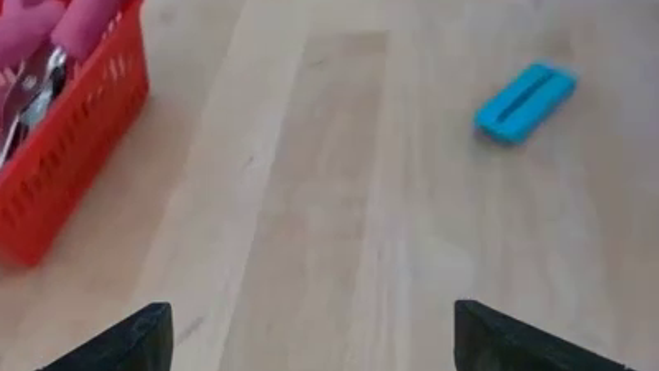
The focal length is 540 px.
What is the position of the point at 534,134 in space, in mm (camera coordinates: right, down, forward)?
(92, -23, 260)

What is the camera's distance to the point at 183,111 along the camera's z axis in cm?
28.9

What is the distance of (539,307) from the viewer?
206 millimetres

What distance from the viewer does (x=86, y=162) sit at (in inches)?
9.86

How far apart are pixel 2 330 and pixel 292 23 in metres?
0.232

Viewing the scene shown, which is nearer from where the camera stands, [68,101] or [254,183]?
[68,101]

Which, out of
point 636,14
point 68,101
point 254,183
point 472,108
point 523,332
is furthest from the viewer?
point 636,14

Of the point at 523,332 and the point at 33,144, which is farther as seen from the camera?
the point at 33,144

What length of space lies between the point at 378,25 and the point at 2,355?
259 mm

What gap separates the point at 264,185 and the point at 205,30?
13.6 cm

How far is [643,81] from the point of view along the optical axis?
0.905 feet

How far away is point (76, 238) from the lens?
0.787 feet

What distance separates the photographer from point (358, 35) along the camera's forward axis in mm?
318

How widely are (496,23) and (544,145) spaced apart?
0.091 m

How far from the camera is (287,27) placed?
1.078 feet

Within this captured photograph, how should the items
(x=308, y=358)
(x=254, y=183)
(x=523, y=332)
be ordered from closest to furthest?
(x=523, y=332) < (x=308, y=358) < (x=254, y=183)

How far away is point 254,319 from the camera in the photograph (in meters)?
0.209

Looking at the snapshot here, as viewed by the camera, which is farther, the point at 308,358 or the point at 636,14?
the point at 636,14

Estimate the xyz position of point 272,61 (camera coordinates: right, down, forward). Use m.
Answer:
(-0.034, -0.070, 0.309)

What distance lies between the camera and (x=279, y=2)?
0.346 m

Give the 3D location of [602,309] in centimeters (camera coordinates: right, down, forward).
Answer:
(9.8, 4.5, 20.4)

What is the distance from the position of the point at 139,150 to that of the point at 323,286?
12.7 centimetres

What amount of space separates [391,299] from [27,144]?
0.524 ft
